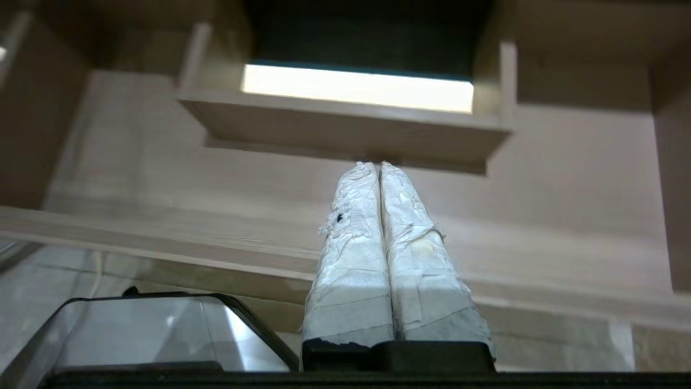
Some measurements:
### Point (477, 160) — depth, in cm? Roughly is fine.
It's 50 centimeters away.

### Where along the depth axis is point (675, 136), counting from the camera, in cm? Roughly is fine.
The depth is 47 centimeters.

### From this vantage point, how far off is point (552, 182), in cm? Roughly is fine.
Close to 50 centimeters.

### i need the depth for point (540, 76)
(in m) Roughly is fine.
Its depth is about 0.55 meters.

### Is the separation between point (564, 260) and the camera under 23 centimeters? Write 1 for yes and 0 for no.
0

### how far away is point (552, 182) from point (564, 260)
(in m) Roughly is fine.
I'd say 0.11 meters.

